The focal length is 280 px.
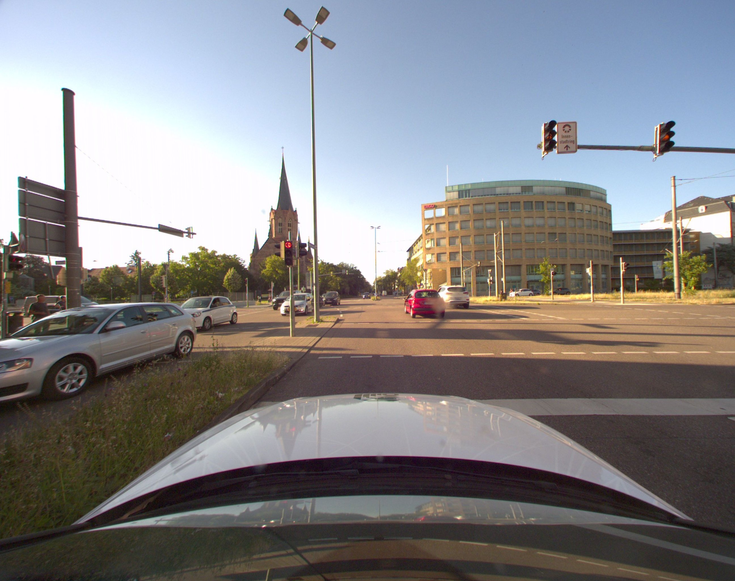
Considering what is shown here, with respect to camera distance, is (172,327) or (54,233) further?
(54,233)

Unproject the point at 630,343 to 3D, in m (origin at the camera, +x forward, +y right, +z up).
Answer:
(7.26, 6.81, -1.41)

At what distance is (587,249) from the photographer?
6395 cm

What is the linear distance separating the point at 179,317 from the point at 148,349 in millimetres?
1235

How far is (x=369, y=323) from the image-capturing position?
483 inches

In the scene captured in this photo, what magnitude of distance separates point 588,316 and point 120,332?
17.4 meters

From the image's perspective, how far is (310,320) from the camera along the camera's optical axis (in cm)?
1393

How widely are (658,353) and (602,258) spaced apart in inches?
3069

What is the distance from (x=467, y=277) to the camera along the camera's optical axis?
63.2m

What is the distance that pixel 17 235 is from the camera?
32.1 ft

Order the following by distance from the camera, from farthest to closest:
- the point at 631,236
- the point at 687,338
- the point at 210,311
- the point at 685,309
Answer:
the point at 631,236, the point at 685,309, the point at 210,311, the point at 687,338

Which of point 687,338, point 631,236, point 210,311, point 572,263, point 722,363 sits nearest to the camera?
point 722,363

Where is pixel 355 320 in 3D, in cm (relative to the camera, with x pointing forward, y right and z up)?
(1373, -86, -156)

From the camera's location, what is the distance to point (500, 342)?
299 inches

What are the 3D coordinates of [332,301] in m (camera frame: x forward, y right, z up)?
(29.76, -4.36, -1.31)

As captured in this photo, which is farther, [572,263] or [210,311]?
[572,263]

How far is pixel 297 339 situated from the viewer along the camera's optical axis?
28.1ft

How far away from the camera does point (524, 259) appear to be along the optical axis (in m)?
61.0

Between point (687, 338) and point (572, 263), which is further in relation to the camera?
point (572, 263)

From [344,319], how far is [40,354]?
35.9ft

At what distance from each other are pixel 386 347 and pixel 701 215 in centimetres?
11614

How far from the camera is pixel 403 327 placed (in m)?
10.8

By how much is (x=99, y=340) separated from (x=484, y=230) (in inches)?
2591
